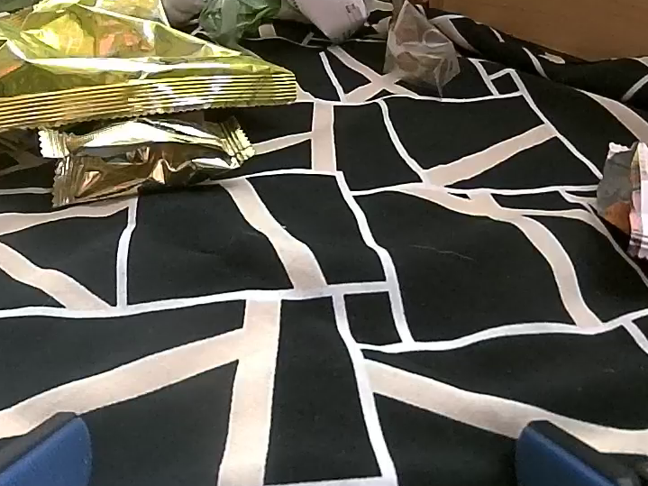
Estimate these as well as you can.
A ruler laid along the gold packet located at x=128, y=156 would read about 2.8 inches.
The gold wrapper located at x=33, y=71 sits 8.6 inches from the camera.
